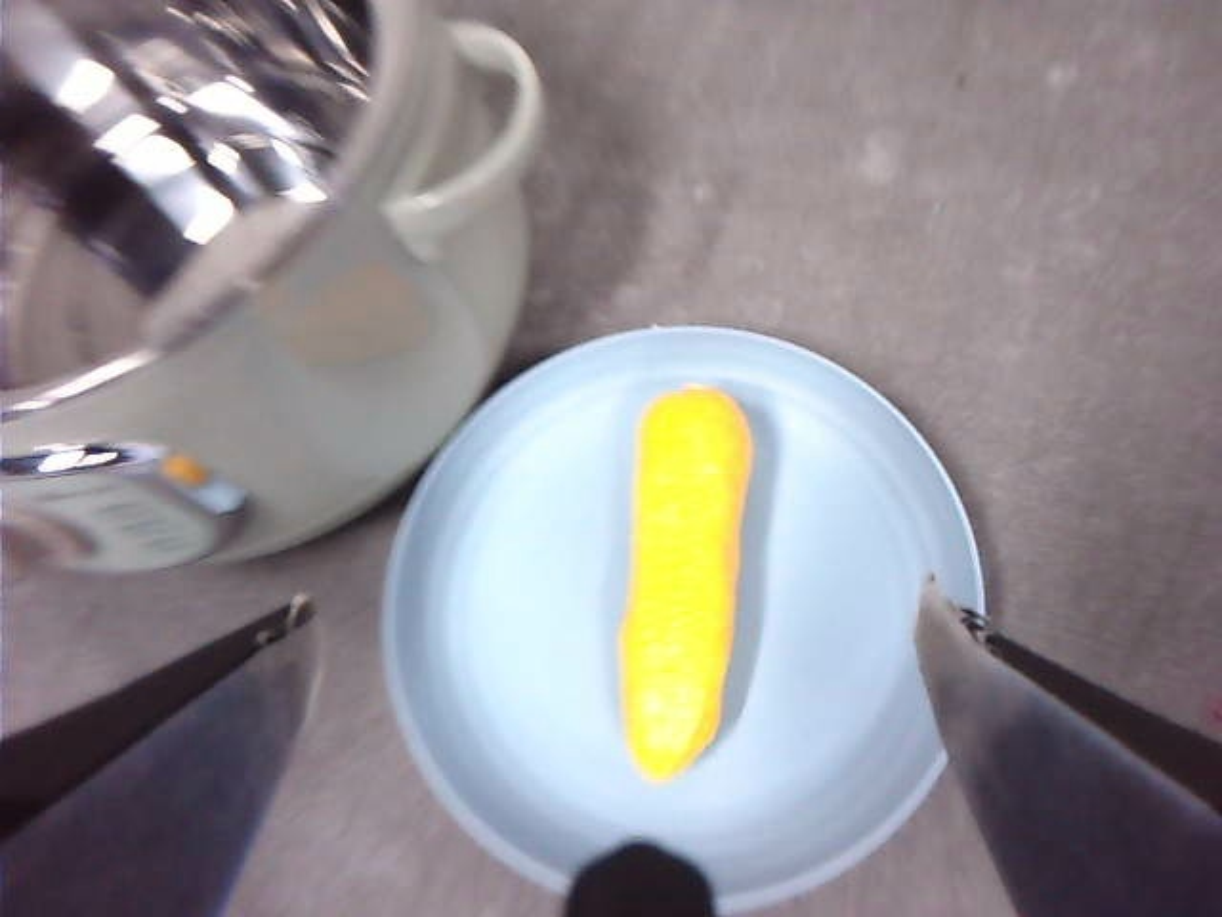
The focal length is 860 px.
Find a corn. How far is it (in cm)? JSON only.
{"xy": [684, 575], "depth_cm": 27.4}
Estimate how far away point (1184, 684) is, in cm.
27.1
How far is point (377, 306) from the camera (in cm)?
25.9
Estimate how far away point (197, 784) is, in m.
0.10
